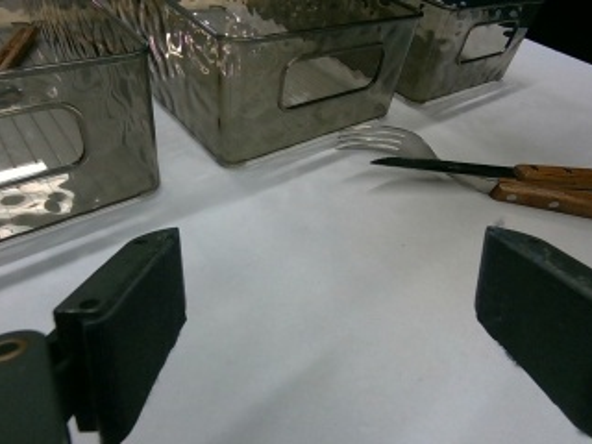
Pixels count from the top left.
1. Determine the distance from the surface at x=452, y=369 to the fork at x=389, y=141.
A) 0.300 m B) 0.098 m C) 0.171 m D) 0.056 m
C
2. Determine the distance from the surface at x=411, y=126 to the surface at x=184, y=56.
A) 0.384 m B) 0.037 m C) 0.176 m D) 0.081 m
C
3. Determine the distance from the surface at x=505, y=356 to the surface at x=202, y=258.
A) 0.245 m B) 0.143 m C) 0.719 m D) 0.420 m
B
